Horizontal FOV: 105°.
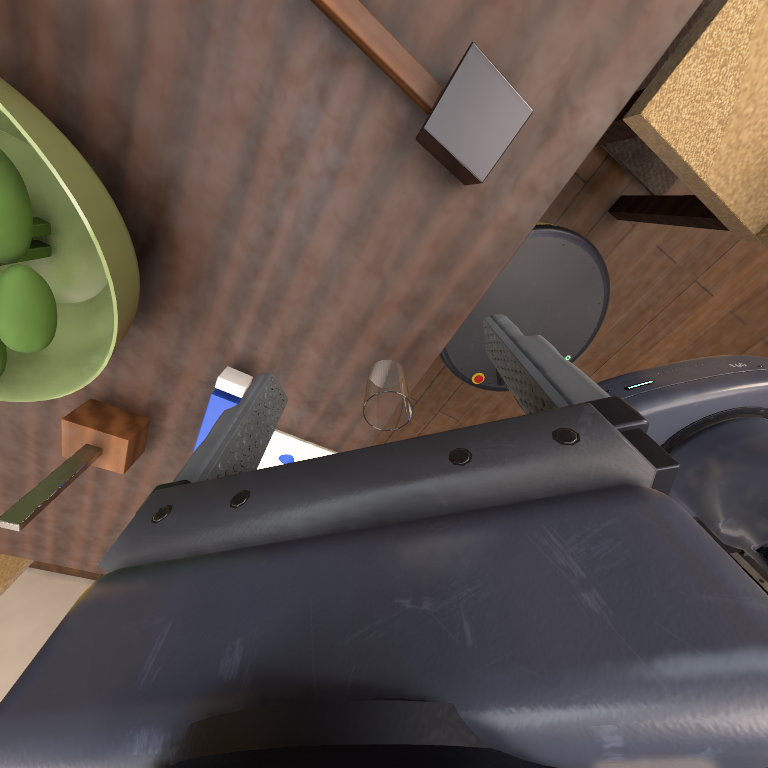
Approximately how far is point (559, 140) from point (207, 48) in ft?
1.294

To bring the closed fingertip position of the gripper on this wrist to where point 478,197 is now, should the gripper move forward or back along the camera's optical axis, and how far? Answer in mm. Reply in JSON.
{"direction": "forward", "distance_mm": 220}

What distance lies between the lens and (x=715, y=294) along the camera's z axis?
121.8cm

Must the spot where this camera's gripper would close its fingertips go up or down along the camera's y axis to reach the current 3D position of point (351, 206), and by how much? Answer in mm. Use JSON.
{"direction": "up", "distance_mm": 217}

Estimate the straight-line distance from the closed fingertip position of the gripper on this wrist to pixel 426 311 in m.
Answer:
0.323

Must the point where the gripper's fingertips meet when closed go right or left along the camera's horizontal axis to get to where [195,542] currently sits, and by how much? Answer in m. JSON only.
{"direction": "left", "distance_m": 0.035}

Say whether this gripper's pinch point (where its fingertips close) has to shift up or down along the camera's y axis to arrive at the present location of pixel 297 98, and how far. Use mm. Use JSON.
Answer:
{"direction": "up", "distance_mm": 302}

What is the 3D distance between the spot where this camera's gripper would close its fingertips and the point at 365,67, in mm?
359

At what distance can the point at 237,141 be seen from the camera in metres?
0.342

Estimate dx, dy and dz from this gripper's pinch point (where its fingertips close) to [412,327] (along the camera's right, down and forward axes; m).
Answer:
(0.049, -0.078, 0.313)

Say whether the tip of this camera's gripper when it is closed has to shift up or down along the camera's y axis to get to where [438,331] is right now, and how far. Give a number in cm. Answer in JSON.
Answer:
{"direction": "up", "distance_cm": 7.3}

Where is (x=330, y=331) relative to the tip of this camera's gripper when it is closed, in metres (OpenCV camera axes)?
(-0.082, -0.072, 0.314)

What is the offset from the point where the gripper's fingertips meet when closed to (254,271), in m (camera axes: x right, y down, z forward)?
(-0.181, -0.149, 0.263)

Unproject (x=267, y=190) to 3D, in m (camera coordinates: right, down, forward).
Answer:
(-0.146, -0.242, 0.368)

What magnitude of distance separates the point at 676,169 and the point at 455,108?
679 millimetres

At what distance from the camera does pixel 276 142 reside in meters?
0.343

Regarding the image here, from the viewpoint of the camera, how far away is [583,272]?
0.915 m

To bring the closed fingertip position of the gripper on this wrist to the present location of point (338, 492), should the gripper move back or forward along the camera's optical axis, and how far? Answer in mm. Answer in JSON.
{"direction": "back", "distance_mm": 94}

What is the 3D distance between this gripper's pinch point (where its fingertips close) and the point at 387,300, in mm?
311

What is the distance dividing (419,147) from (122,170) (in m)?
0.358
